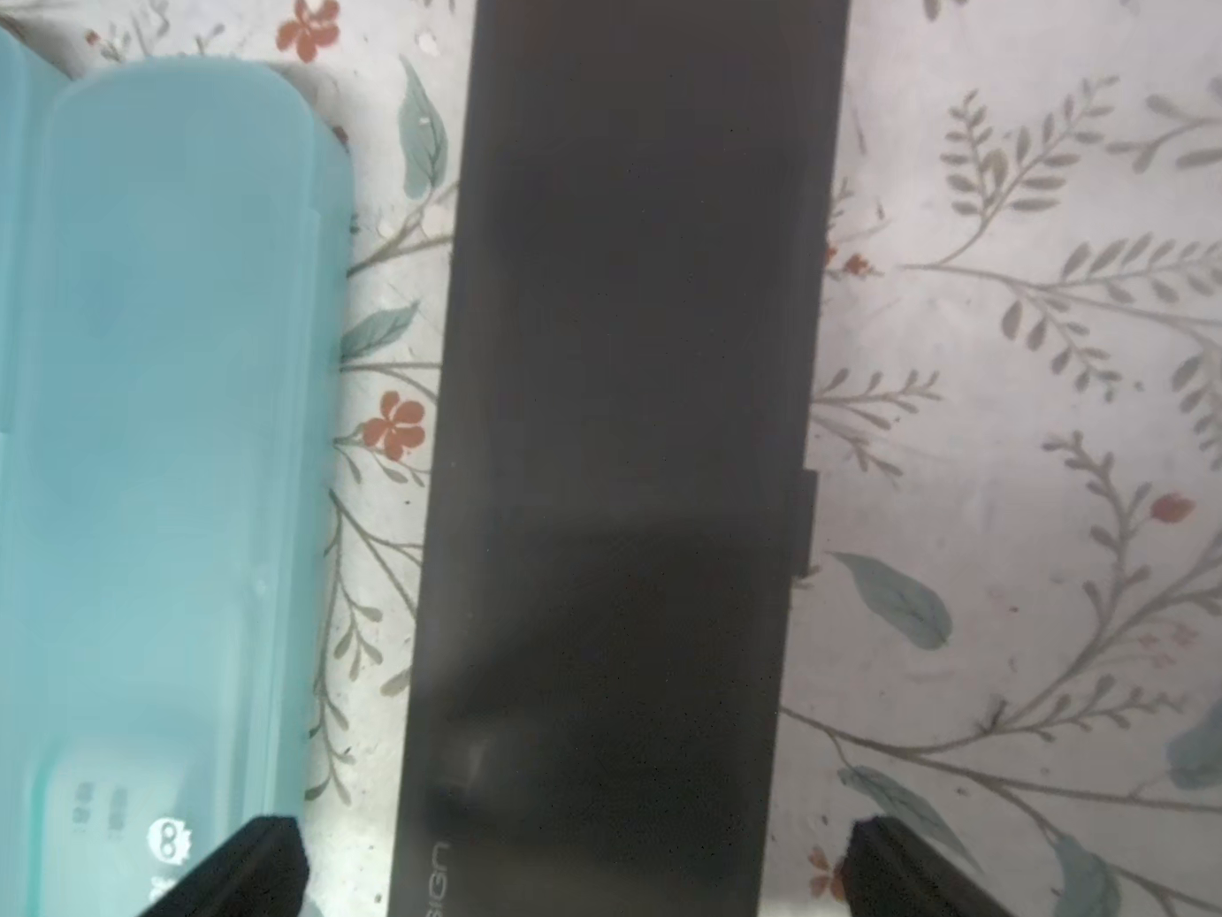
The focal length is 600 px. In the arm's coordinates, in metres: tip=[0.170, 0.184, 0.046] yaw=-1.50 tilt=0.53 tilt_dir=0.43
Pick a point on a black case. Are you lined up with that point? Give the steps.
Black case: at (619, 514)
Spot straight below the gripper: (597, 804)
Offset right in the image ≈ 0.004 m
Offset up in the image ≈ 0.053 m
Image right, in the arm's axes = (cos(yaw), sin(yaw)) = (cos(-1.50), sin(-1.50)) = (0.071, -0.997)
Image up, in the arm's axes = (-sin(yaw), cos(yaw)) = (0.997, 0.071)
Move = offset right × image right + offset up × image up = 0.004 × (0.071, -0.997) + 0.053 × (0.997, 0.071) = (0.053, 0.000) m
Goal = tip + move = (0.170, 0.184) + (0.053, 0.000) = (0.223, 0.184) m
Length of the move = √(0.053² + 0.000²) = 0.053 m
Lined up (within 0.02 m)? 0.053 ≥ 0.02, so no
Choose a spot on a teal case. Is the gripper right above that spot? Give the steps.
Teal case: at (177, 378)
Spot straight below the gripper: (597, 804)
Offset right in the image ≈ -0.101 m
Offset up in the image ≈ 0.082 m
Image right, in the arm's axes = (cos(yaw), sin(yaw)) = (cos(-1.50), sin(-1.50)) = (0.071, -0.997)
Image up, in the arm's axes = (-sin(yaw), cos(yaw)) = (0.997, 0.071)
Move = offset right × image right + offset up × image up = -0.101 × (0.071, -0.997) + 0.082 × (0.997, 0.071) = (0.075, 0.107) m
Goal = tip + move = (0.170, 0.184) + (0.075, 0.107) = (0.245, 0.291) m
Length of the move = √(0.075² + 0.107²) = 0.131 m
Lined up (within 0.02 m)? 0.131 ≥ 0.02, so no
